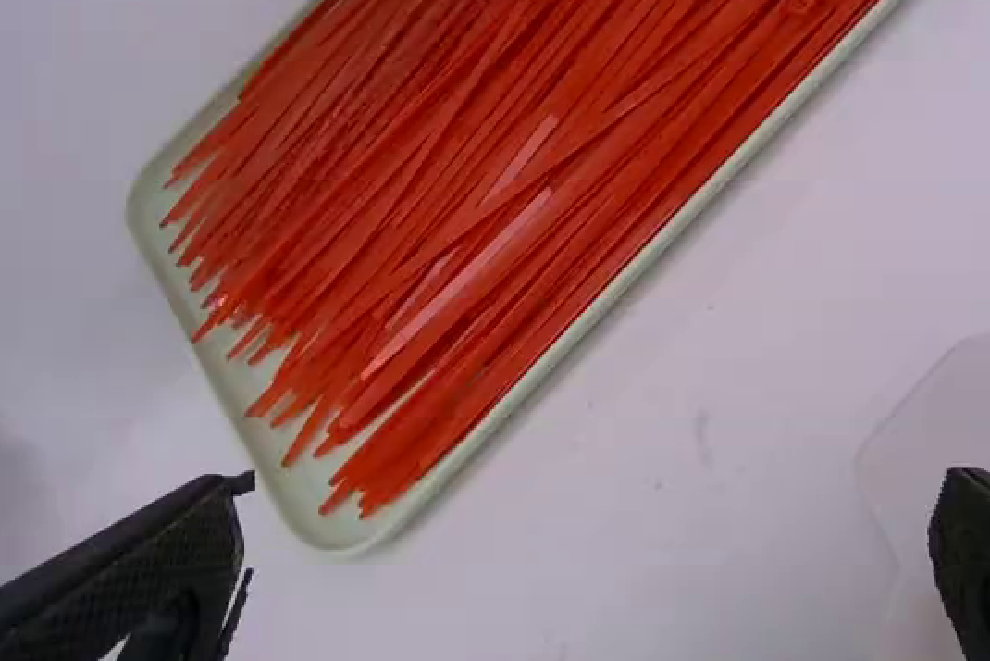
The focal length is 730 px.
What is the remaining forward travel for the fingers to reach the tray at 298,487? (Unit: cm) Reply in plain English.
Only counting the approach direction, the tray at 298,487 is forward of the fingertip plane by 14.2 cm.
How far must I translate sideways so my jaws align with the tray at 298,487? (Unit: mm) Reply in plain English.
Laterally, the tray at 298,487 lies away from the gripper tips by 114 mm to the left.
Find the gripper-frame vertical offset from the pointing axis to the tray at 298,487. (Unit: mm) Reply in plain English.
The TCP, moving up or down in the gripper's frame to center on the tray at 298,487, needs to go 134 mm down.
